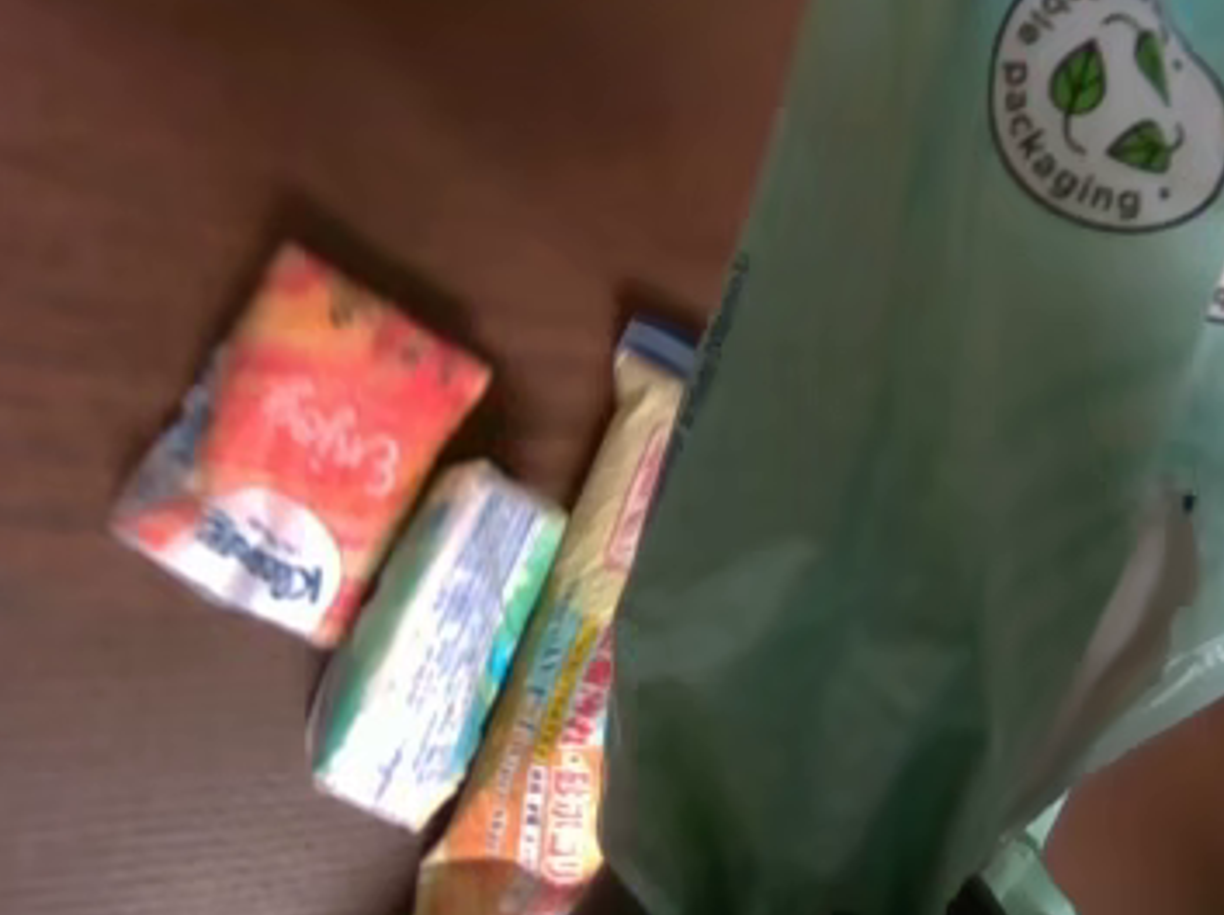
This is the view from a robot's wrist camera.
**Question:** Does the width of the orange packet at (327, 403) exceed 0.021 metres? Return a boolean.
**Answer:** True

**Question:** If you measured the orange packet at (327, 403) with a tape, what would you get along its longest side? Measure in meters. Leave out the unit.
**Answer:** 0.074

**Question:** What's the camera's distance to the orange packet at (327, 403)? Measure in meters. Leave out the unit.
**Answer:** 0.244

